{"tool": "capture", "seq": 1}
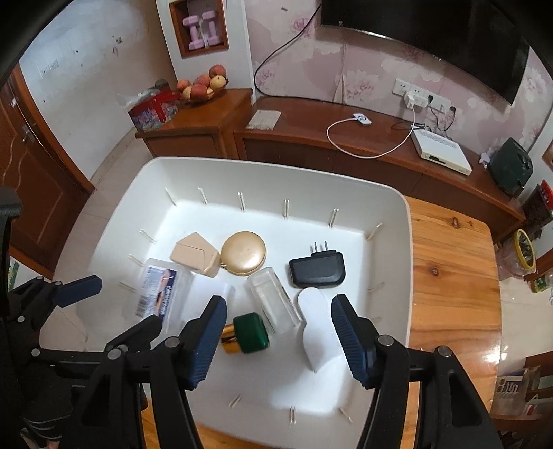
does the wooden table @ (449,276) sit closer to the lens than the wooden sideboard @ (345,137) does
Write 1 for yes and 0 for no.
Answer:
1
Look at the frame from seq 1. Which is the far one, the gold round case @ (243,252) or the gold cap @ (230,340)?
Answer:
The gold round case
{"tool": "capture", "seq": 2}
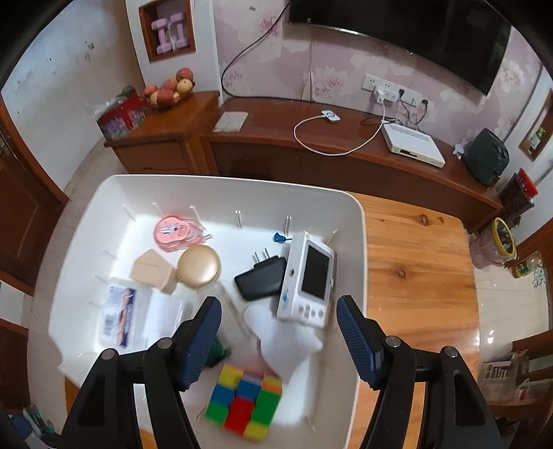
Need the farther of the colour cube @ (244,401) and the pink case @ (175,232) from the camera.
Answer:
The pink case
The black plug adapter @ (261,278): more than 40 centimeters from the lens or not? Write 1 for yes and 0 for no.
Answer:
0
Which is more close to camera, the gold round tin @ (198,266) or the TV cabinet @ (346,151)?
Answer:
The gold round tin
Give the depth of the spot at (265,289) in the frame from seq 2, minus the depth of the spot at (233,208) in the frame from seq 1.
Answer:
-6.9 centimeters
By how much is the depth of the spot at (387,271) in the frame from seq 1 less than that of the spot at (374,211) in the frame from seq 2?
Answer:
9.5 centimeters
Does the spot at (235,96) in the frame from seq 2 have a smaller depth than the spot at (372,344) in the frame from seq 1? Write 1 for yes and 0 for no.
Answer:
0
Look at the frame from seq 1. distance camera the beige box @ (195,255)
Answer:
22.9 centimeters
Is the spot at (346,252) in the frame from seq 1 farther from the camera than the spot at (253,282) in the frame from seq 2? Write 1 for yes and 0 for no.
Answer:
1
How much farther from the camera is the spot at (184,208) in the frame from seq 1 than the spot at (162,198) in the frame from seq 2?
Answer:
5.9 centimeters
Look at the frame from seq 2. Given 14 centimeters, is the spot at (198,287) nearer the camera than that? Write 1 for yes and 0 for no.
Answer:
0
